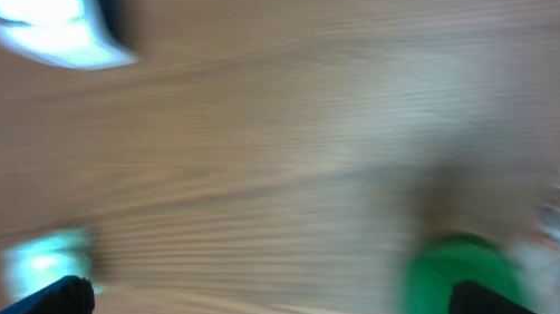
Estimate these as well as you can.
[INFO] the spot at pixel (546, 119) depth (from camera): 238 millimetres
[INFO] measured distance the spot at pixel (85, 146) to the spot at pixel (546, 119): 448 millimetres
[INFO] the spot at pixel (85, 146) vs the spot at pixel (431, 190) closest: the spot at pixel (431, 190)
[INFO] estimated depth of the spot at pixel (104, 51): 349 millimetres
[INFO] true distance the spot at pixel (431, 190) to the spot at pixel (104, 51): 320 millimetres
